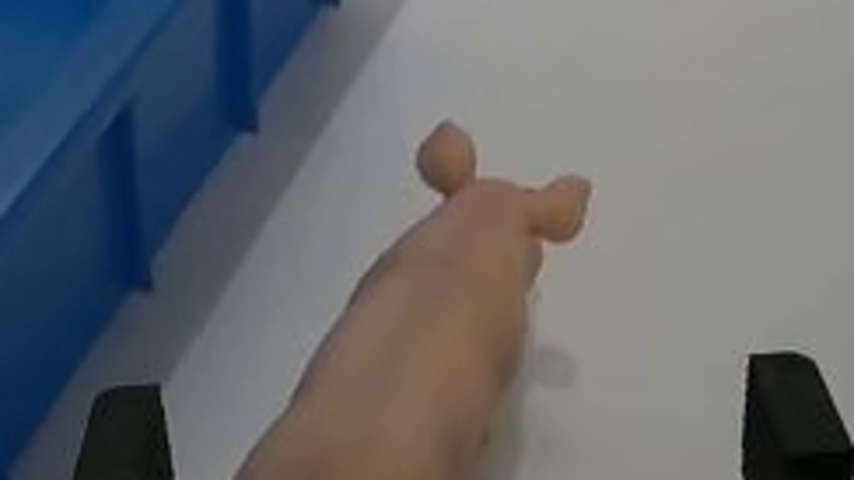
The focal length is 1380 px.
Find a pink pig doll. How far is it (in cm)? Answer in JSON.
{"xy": [393, 408], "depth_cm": 19.4}
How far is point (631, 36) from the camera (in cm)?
33.6
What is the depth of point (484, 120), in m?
0.309
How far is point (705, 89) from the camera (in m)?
0.324
